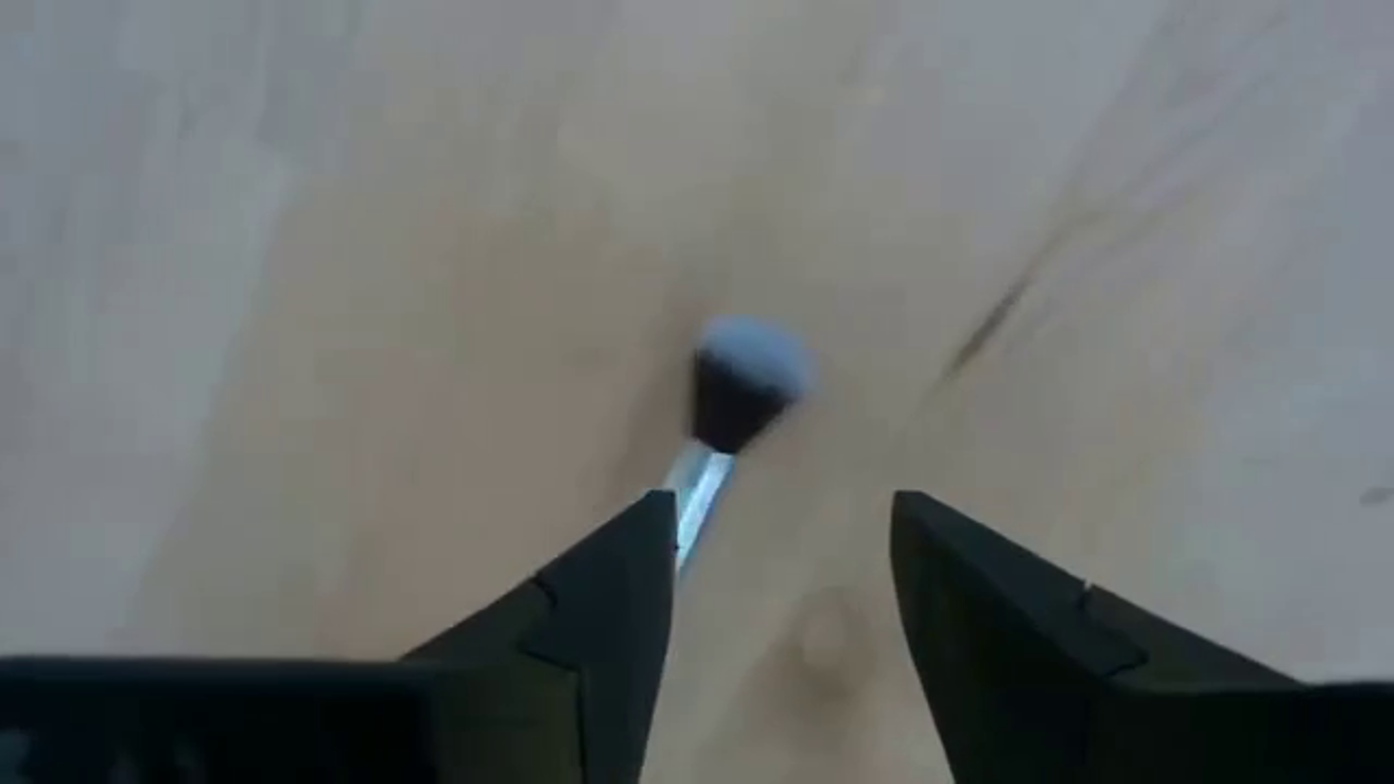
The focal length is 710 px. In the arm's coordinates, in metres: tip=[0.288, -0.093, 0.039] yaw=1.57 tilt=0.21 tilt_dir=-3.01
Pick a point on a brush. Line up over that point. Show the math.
Brush: at (730, 414)
Going straight down, the gripper lands at: (757, 459)
Error right in the picture ≈ -0.006 m
Error up in the picture ≈ 0.009 m
Picture right, in the arm's axes = (cos(yaw), sin(yaw)) = (cos(1.57), sin(1.57)) = (0.001, 1.000)
Picture up, in the arm's axes = (-sin(yaw), cos(yaw)) = (-1.000, 0.001)
Move = error right * picture right + error up * picture up = -0.006 * (0.001, 1.000) + 0.009 * (-1.000, 0.001) = (-0.009, -0.006) m
Goal = tip + move = (0.288, -0.093) + (-0.009, -0.006) = (0.279, -0.099) m
Length of the move = sqrt((-0.009)^2 + (-0.006)^2) = 0.011 m
Lined up to begin with (within 0.02 m)? 0.011 < 0.02, so yes
